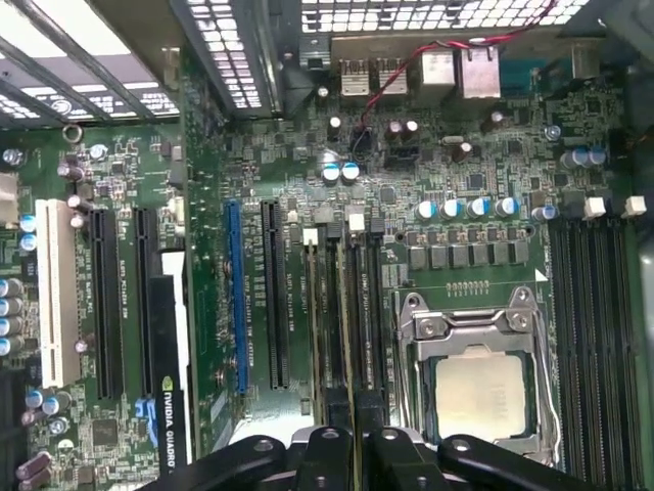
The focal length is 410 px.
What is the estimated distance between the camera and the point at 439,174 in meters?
0.204

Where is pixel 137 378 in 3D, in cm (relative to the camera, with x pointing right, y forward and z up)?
(-9.2, 19.6, -6.2)

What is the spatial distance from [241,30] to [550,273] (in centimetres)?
18.0

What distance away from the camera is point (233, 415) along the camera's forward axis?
175 mm

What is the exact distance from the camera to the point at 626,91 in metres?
0.207

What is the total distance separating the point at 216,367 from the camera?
0.149 m

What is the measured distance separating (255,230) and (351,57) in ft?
0.301

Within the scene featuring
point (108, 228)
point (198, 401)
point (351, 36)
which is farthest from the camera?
point (108, 228)

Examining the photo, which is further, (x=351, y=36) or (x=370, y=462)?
(x=351, y=36)

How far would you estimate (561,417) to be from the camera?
0.201 meters

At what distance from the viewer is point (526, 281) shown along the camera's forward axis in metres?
0.203

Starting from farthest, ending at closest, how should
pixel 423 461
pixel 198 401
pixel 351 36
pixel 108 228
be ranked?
1. pixel 108 228
2. pixel 351 36
3. pixel 198 401
4. pixel 423 461

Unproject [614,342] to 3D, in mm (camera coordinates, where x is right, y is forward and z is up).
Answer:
(147, 203, -46)

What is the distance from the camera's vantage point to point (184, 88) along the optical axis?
13.2cm

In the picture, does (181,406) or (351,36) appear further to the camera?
(351,36)

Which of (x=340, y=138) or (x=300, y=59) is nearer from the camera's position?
(x=300, y=59)

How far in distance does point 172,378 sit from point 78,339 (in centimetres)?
9.3

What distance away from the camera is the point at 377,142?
20.3 cm

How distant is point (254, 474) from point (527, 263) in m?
0.167

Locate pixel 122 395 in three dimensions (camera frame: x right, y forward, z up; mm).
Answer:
(-99, 196, -70)

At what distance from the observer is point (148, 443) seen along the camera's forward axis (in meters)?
0.196

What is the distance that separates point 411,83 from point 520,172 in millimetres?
73

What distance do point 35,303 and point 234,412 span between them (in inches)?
4.36
